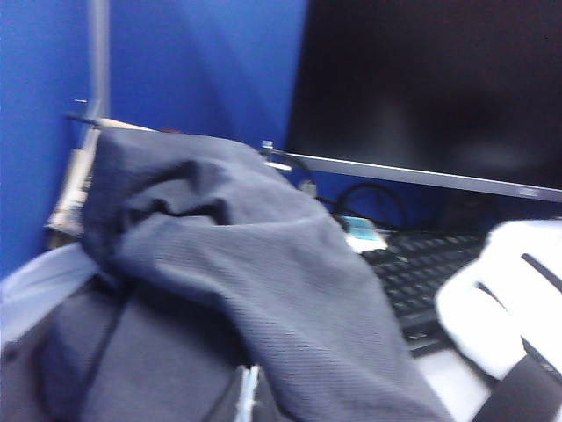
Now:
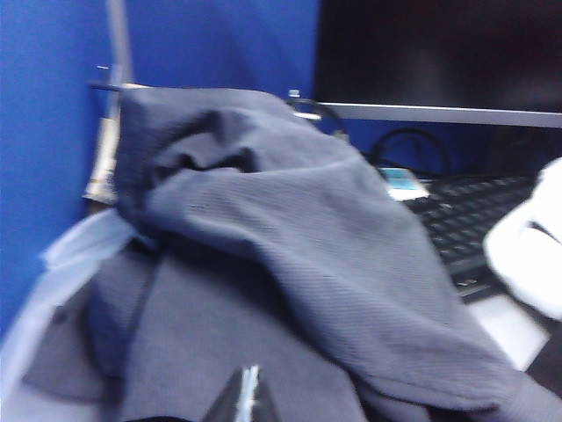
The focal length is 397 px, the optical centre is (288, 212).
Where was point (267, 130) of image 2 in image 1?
[240, 183]
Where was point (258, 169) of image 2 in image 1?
[230, 219]
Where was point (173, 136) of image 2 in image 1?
[149, 180]
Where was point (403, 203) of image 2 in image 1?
[362, 257]
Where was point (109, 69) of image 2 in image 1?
[87, 102]
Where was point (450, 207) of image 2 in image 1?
[406, 261]
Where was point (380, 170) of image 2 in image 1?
[343, 219]
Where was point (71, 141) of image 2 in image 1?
[40, 171]
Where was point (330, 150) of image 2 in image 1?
[299, 205]
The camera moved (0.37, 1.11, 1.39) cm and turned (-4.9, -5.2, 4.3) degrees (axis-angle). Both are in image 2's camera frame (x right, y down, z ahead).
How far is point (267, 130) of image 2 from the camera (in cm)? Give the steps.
In image 1: (240, 183)
Lens distortion: small
Corrected for the turn = (240, 183) rotated by (4.9, 5.2, -4.3) degrees = (273, 151)
Parallax in y = 151 - 130 = 21 px
Pixels from centre = 151 - 212 = -61 px
Depth = (focal length × move down - pixels from centre × move ahead) / parallax = (397 × 1.11 - (-61) × 1.39) / 21 = (440.67 - (-84.79)) / 21 = 525.46 / 21 = 25.0 cm
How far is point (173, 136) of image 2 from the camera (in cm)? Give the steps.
In image 1: (149, 180)
Lens distortion: small
Corrected for the turn = (149, 180) rotated by (4.9, 5.2, -4.3) degrees = (184, 156)
Parallax in y = 156 - 136 = 20 px
Pixels from centre = 156 - 212 = -56 px
Depth = (focal length × move down - pixels from centre × move ahead) / parallax = (397 × 1.11 - (-56) × 1.39) / 20 = (440.67 - (-77.84)) / 20 = 518.51 / 20 = 25.9 cm
